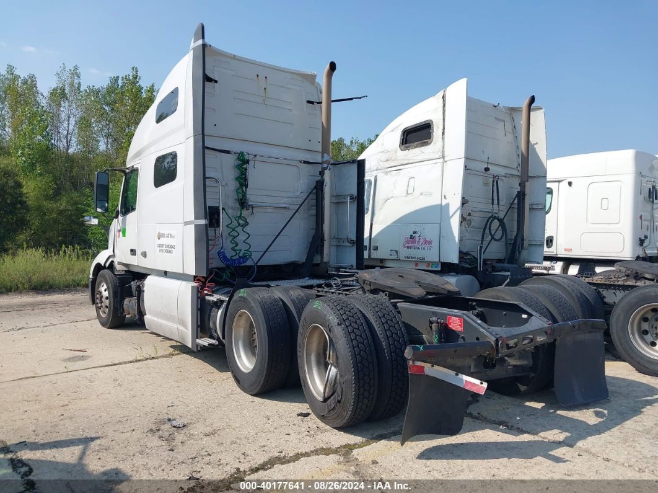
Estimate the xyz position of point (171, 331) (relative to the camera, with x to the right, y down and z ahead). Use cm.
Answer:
(-201, 108, 625)

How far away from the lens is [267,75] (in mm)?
6410

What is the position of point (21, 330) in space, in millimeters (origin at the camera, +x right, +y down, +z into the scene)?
(-5105, 1401, 8164)

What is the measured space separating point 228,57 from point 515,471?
212 inches

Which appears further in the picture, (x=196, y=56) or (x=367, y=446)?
(x=196, y=56)

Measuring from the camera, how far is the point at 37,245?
79.9ft

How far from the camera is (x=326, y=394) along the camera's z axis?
4.07 m

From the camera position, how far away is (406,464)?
3.41 m

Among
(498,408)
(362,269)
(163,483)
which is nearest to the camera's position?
(163,483)

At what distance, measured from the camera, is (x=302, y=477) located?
325 cm

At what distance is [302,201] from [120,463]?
13.3ft

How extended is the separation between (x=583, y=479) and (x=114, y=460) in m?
3.22

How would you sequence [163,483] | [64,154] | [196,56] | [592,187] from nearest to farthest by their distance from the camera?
[163,483] → [196,56] → [592,187] → [64,154]

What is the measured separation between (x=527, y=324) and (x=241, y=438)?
96.8 inches

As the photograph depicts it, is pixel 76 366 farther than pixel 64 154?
No

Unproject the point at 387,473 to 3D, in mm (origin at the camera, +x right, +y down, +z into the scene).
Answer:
(392, 1516, 3283)

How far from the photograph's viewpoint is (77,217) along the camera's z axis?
2578cm

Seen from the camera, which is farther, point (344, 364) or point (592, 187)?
point (592, 187)

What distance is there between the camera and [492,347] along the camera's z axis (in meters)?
3.53

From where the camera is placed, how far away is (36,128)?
27.3 meters

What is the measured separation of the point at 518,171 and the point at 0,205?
18788mm

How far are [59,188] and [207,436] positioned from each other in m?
36.3

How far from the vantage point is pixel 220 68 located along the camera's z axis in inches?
238
